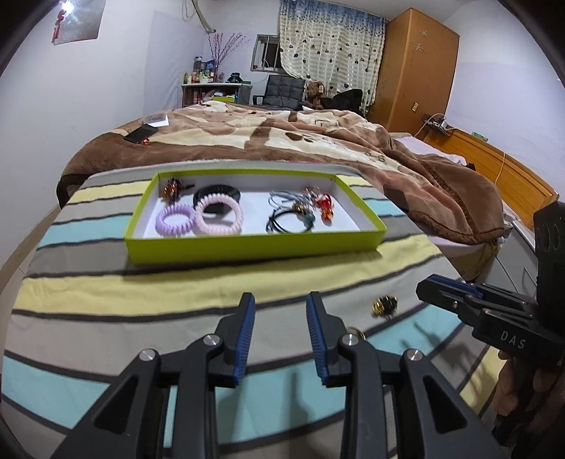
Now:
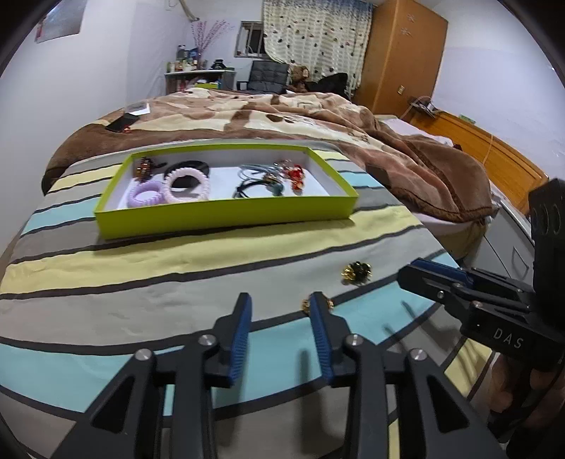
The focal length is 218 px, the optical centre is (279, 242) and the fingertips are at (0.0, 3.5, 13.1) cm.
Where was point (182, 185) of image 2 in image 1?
[213, 211]
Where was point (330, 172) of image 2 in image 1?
[357, 201]
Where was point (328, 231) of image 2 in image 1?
[358, 264]
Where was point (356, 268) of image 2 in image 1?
[385, 302]
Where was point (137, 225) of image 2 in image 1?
[171, 254]
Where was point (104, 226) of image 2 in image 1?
[135, 252]
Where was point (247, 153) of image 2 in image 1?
[275, 178]
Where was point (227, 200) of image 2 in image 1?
[267, 235]
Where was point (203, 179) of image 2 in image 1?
[236, 207]
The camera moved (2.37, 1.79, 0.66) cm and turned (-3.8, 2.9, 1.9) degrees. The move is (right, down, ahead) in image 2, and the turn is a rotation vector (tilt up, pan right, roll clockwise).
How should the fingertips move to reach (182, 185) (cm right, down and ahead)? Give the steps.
Match in image 1: (213, 211)
Lens distortion: too large to triangulate
Depth ≈ 23.3 cm
Right of the camera ≈ -11.5 cm
Down from the camera ≈ -6.7 cm
From the fingertips = (right, down, depth) - fingertips = (-11.5, -6.7, 23.3) - (0.0, 3.5, 13.1) = (-11.5, -10.2, 10.2) cm
Would the fingertips close on that exact spot? no
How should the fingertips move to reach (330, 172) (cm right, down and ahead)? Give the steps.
Match in image 1: (357, 201)
Lens distortion: too large to triangulate
Depth ≈ 28.2 cm
Right of the camera ≈ 7.0 cm
Down from the camera ≈ -9.6 cm
From the fingertips = (right, down, depth) - fingertips = (7.0, -9.6, 28.2) - (0.0, 3.5, 13.1) = (7.0, -13.1, 15.1) cm
Would the fingertips close on that exact spot? no
